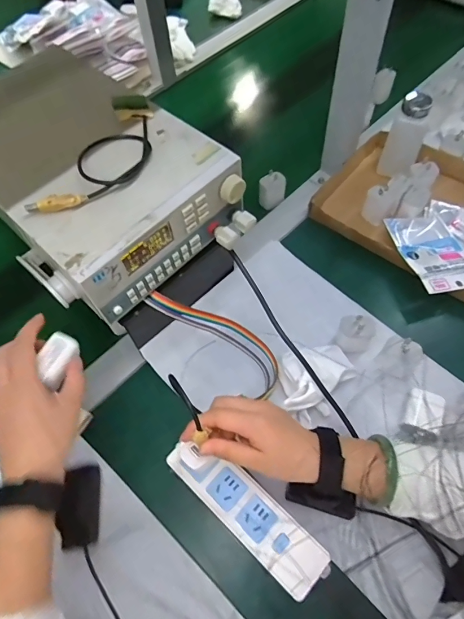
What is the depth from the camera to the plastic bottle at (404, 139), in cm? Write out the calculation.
Edge pixels: (422, 91), (390, 177)
Actual size across the view ~ 14.2 cm
Size in the image = sqrt((422 - 390)**2 + (177 - 91)**2) = 92 px
Focal length ~ 400 px
Depth = focal length * actual size / size in the image = 400 * 14.2 / 92 = 61.7 cm
